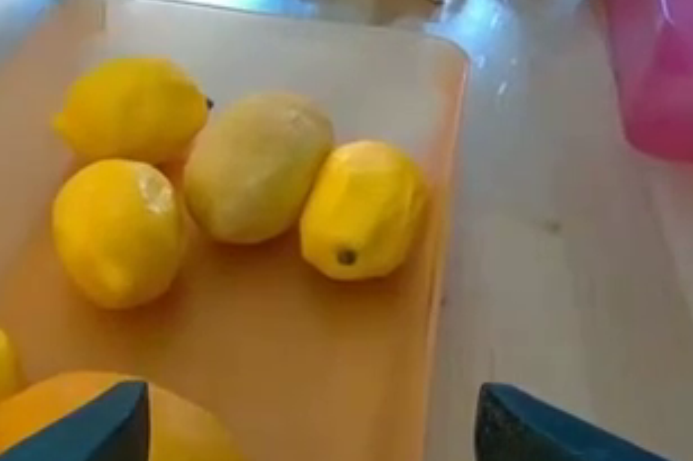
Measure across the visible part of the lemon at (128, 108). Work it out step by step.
Actual span ≈ 6.3 cm
Endpoints: (64, 104), (206, 113)
Apparent span = √((206 - 64)² + (113 - 104)²) = 142 px
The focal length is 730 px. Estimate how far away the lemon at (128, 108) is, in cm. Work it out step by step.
Distance from the camera = focal length · actual span / apparent span = 730 · 6.3 / 142 = 32.4 cm
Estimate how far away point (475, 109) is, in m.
0.391
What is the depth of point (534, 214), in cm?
33.3
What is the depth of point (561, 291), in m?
0.301
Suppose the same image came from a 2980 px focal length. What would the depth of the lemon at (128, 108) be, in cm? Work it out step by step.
Distance from the camera = focal length · actual span / apparent span = 2980 · 6.3 / 142 = 132.2 cm
